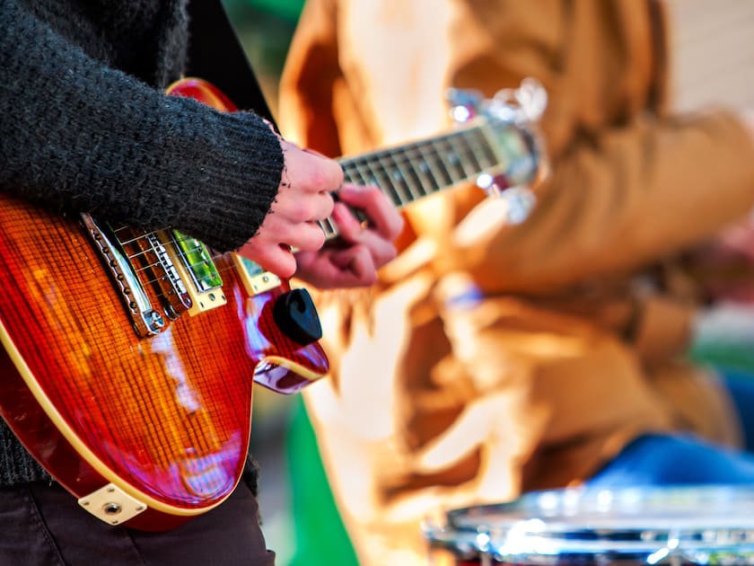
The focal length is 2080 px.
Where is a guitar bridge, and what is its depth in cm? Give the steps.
Pixel: (126, 281)
Endpoints: (86, 214), (155, 333)
Size in pixels = sqrt((155 - 86)^2 + (333 - 214)^2) = 138 px
True size ≈ 8.7 cm
Depth = focal length * true size / size in pixels = 2080 * 8.7 / 138 = 131.1 cm
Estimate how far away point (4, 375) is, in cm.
123.5
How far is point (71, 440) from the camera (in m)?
1.24
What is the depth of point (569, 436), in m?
1.98
